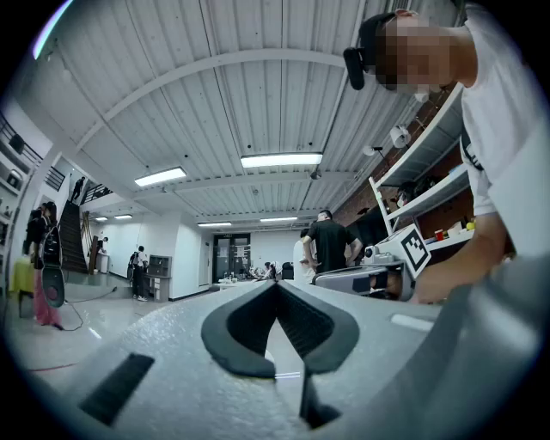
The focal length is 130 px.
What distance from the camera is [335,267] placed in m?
1.538

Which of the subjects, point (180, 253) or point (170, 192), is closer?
point (170, 192)

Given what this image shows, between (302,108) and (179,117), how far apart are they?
5.729 ft

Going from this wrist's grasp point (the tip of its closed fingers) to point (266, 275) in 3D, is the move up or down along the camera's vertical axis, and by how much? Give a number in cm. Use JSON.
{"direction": "down", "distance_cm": 163.4}

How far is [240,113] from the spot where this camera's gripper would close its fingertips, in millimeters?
2082

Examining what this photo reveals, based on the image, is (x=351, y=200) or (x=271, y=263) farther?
(x=271, y=263)

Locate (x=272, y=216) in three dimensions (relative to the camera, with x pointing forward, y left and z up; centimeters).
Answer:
(451.2, 8.7, 6.7)

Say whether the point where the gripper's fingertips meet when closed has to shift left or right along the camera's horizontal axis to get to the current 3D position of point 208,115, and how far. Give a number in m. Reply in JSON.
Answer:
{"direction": "left", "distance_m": 0.935}

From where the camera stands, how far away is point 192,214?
4.254 metres

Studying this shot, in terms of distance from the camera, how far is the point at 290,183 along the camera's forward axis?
3129 mm

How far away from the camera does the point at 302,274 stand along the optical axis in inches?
79.63

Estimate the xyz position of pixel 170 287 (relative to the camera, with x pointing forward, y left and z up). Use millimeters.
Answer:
(2921, 3067, -2040)

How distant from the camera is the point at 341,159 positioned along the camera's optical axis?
2.408m

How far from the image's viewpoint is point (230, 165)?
93.92 inches

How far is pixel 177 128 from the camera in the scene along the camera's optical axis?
57.23 inches

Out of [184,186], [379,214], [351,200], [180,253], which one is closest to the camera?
[379,214]

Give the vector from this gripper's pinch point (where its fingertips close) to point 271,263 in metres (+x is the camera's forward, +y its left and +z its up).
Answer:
(3.701, 0.110, -1.327)

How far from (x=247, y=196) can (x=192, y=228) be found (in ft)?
8.405

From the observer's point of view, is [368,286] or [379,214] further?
[379,214]

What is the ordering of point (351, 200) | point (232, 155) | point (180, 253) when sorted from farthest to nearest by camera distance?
point (180, 253), point (351, 200), point (232, 155)

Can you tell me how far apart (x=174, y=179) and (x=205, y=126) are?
1.639m

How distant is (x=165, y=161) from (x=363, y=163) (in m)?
4.151

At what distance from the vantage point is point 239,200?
370.9cm

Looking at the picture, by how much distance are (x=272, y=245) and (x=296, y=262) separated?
2563 millimetres

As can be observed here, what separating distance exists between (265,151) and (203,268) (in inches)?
183.86

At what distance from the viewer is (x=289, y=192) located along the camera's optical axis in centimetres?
349.6

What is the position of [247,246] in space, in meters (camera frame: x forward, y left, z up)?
(4.642, 1.006, -1.036)
